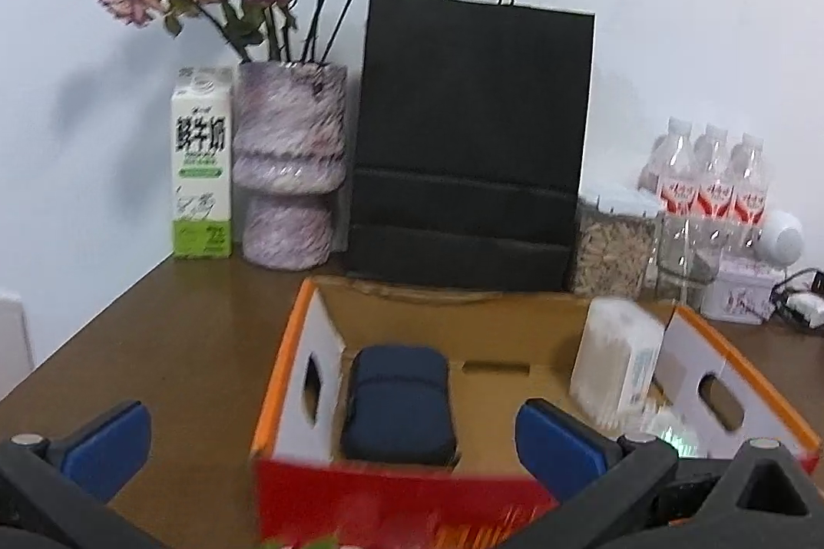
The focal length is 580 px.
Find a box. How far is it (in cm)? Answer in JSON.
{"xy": [204, 90], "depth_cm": 66.6}
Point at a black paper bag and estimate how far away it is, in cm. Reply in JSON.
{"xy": [473, 94], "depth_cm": 60.3}
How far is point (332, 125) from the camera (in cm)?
64.7
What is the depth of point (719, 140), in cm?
64.1
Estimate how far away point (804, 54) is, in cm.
59.0
